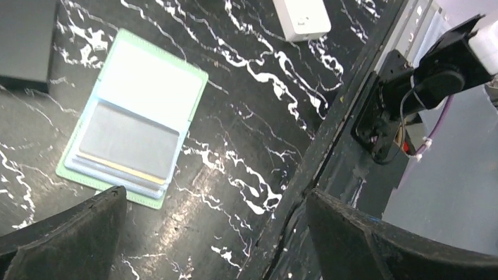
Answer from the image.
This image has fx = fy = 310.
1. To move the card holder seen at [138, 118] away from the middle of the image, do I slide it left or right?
Left
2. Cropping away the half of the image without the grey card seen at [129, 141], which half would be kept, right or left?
Left
